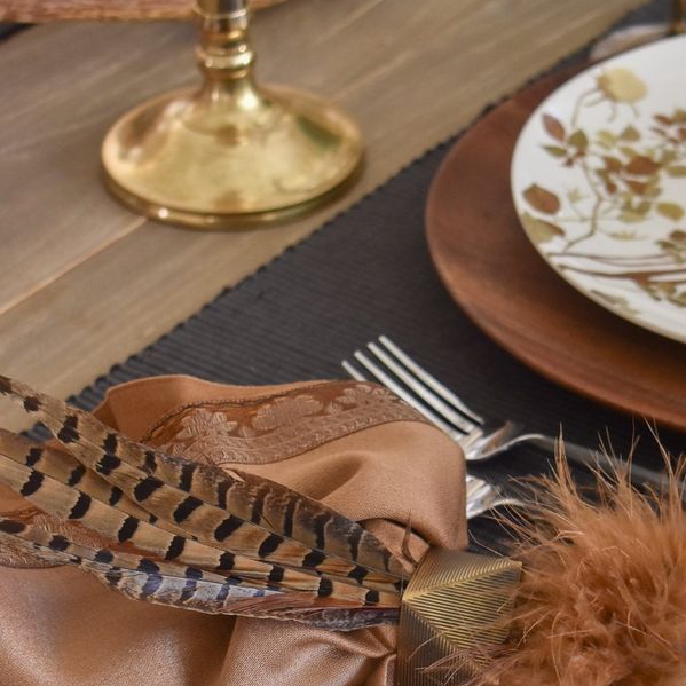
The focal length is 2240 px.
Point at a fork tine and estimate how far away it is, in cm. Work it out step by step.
Location: (422, 389)
Endpoints: (368, 344), (474, 431)
Size in pixels = √((474 − 368)² + (431 − 344)²) = 137 px
Actual size ≈ 4.2 cm
Depth = focal length × actual size / size in pixels = 2240 × 4.2 / 137 = 68.7 cm
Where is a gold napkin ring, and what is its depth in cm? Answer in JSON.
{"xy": [450, 620], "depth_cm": 55.5}
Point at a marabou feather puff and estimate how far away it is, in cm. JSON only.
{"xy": [605, 599], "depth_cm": 54.6}
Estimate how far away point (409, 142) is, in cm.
85.3
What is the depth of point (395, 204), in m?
0.805
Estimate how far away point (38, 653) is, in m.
0.555
